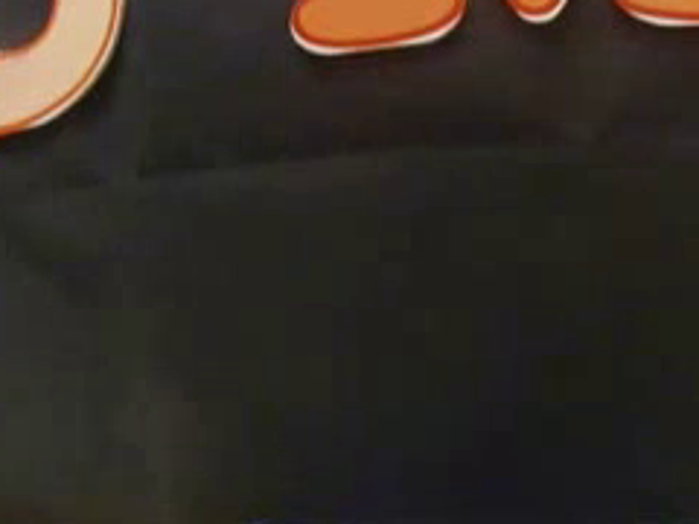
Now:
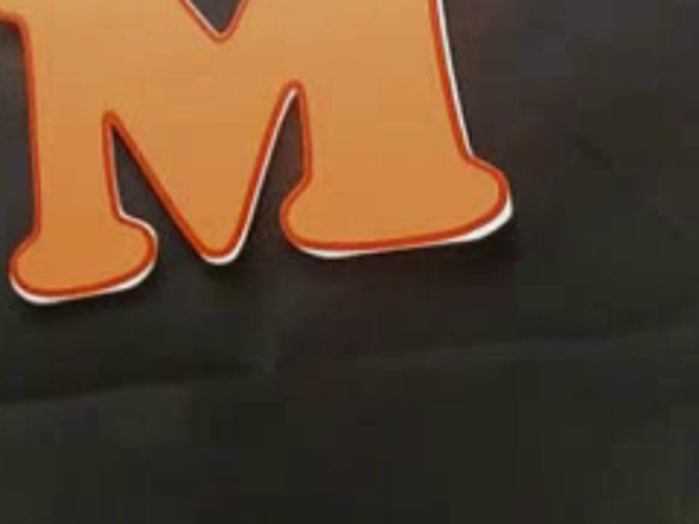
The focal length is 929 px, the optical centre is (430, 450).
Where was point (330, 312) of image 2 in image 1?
[650, 92]
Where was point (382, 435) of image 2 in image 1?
out of view
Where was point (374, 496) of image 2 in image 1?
[689, 292]
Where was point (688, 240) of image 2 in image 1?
out of view
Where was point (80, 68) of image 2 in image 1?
out of view
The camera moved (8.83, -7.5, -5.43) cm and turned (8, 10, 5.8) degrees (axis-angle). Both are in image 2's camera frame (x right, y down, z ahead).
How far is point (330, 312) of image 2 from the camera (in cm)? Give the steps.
In image 1: (650, 92)
Lens distortion: too large to triangulate
Estimated depth ~ 60.0 cm
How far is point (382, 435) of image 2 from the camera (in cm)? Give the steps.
In image 1: out of view, so can't triangulate
Estimated depth ~ 60.9 cm
